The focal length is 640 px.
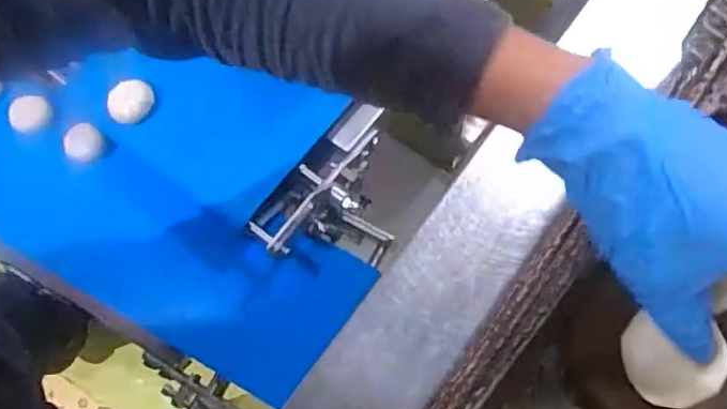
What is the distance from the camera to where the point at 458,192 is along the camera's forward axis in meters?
0.64

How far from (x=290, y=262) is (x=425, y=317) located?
24.2 cm

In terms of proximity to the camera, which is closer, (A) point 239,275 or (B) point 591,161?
(B) point 591,161

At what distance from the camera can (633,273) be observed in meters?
0.27

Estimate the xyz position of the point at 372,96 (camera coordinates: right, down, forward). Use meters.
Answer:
(0.004, -0.054, 0.317)

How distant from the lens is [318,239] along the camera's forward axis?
783mm

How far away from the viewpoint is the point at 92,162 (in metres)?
0.84

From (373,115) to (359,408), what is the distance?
0.35 meters

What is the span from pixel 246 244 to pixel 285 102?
0.613 feet

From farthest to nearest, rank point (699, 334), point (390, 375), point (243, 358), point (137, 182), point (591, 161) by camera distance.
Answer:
point (137, 182), point (243, 358), point (390, 375), point (699, 334), point (591, 161)

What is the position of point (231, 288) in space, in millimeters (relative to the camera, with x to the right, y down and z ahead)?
(-161, 103, 775)

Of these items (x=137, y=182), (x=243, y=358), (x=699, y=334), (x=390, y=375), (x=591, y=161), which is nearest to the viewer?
(x=591, y=161)

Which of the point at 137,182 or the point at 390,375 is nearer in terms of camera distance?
the point at 390,375

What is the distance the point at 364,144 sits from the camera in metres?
0.78

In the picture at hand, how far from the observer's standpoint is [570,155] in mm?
259

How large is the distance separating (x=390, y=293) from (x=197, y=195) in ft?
1.09

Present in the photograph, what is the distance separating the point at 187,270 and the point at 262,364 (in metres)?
0.15

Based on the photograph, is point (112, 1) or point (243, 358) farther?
point (243, 358)

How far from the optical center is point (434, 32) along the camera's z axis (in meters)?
0.27

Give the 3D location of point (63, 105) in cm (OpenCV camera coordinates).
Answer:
(-39.9, -13.2, 84.8)

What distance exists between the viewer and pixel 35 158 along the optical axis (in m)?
0.85

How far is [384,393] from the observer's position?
570mm

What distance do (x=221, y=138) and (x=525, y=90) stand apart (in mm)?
609
